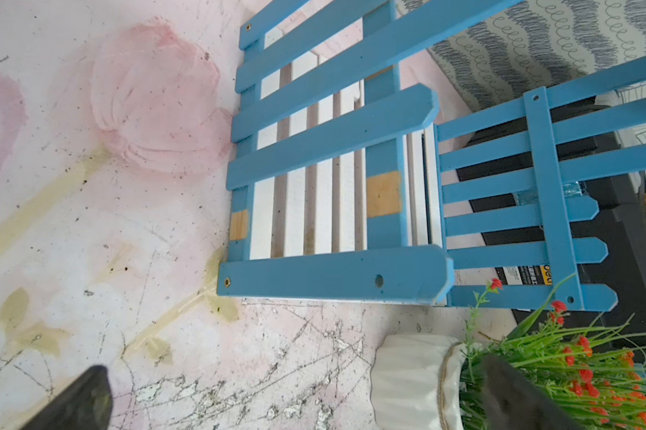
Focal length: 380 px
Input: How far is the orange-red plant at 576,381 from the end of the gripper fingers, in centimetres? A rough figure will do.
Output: 28
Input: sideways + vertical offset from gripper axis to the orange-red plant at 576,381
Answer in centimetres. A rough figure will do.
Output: right 20, down 16
